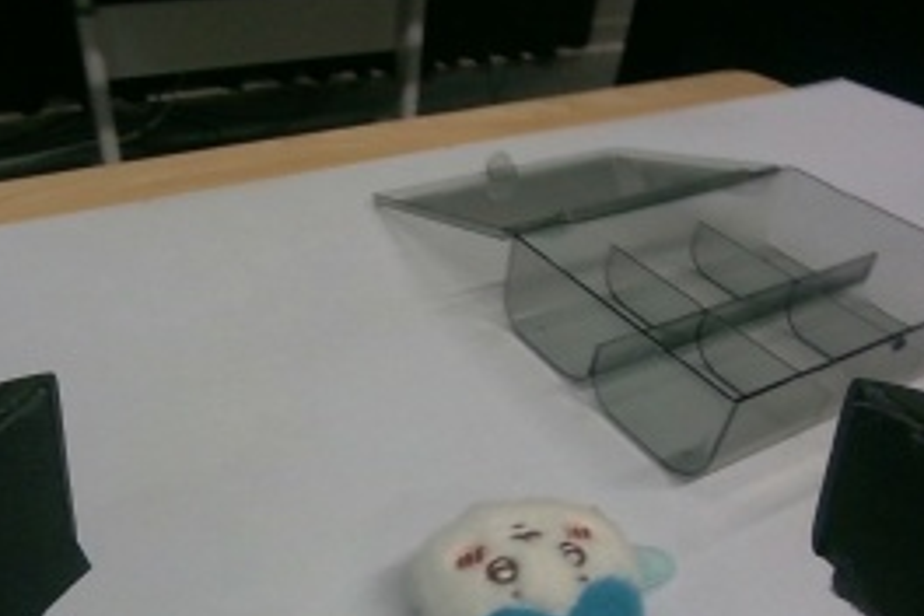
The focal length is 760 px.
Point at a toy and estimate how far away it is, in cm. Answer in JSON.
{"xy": [537, 593], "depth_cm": 20.3}
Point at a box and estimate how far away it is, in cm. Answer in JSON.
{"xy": [764, 306], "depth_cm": 34.6}
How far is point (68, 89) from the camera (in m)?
1.85
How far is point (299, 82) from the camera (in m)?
2.21
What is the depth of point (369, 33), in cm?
182.1
